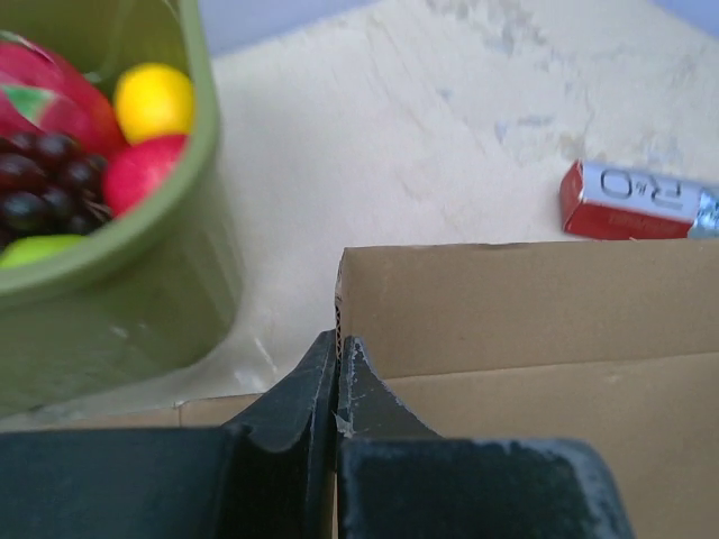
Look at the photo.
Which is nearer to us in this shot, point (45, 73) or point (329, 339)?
It's point (329, 339).
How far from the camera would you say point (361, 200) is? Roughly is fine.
Around 37 centimetres.
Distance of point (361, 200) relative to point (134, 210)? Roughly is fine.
approx 24 centimetres
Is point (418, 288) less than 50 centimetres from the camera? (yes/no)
yes
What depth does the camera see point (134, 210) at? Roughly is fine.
Close to 15 centimetres.
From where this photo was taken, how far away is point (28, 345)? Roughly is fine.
It's roughly 18 centimetres from the lens.
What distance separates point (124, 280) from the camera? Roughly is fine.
That's 17 centimetres.
